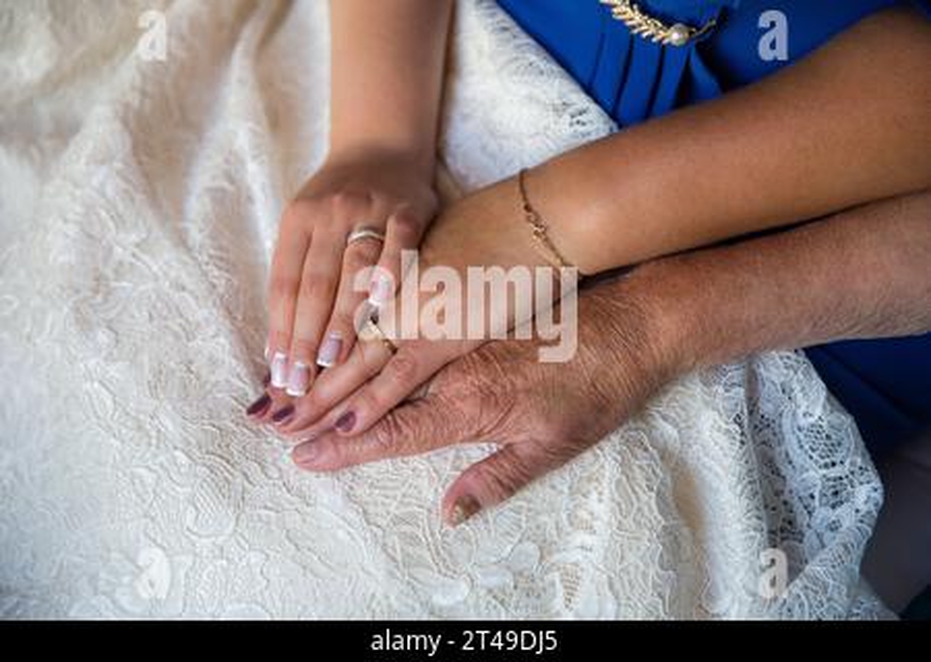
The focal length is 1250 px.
### Tell me the distance between the camera and the gold bracelet at (538, 224). Answer in m. Roughly is fine.
0.62

